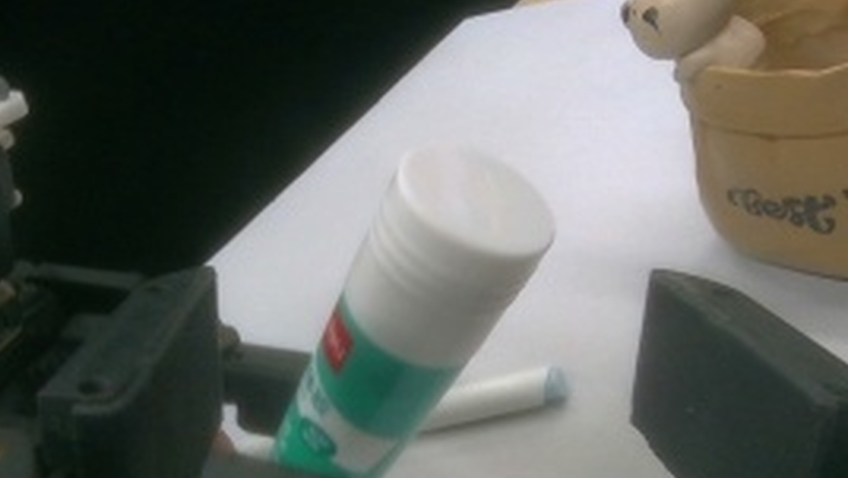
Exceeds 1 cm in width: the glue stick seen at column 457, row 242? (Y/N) Y
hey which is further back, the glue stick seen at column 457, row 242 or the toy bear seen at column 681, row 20 toy bear
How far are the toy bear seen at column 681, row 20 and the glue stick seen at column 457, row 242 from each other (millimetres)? 133
